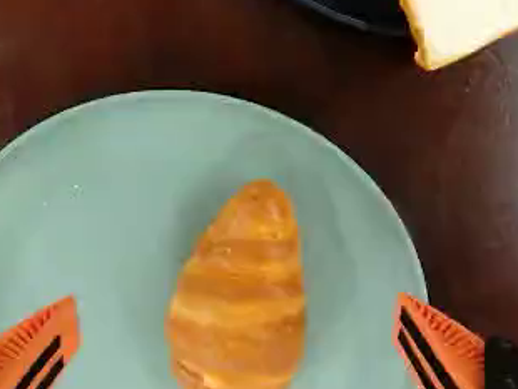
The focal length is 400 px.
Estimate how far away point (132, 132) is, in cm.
18.3
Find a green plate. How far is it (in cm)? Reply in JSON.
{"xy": [92, 207], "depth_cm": 19.6}
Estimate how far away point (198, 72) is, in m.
0.188
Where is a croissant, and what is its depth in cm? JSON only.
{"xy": [238, 308], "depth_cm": 17.3}
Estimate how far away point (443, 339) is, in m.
0.139
